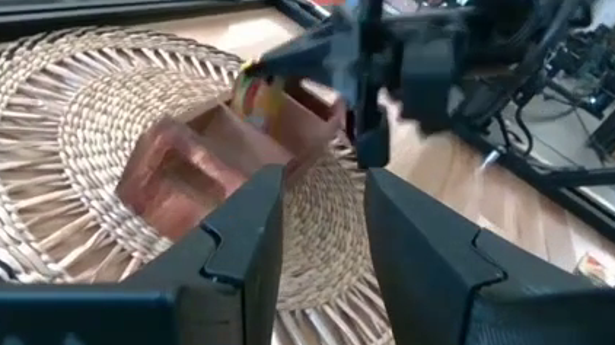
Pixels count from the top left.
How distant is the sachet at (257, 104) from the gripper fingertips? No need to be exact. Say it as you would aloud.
ten inches
